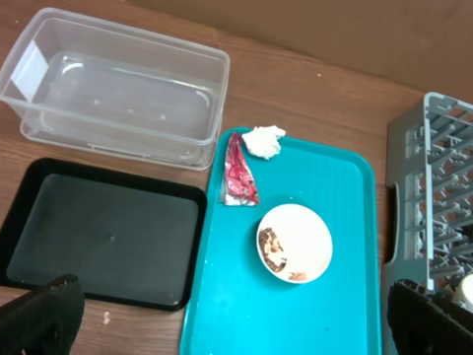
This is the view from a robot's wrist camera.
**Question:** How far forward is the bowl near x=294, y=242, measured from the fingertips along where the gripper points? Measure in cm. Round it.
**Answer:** 35cm.

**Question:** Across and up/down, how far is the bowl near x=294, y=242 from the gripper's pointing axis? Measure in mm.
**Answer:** 91mm right and 247mm down.

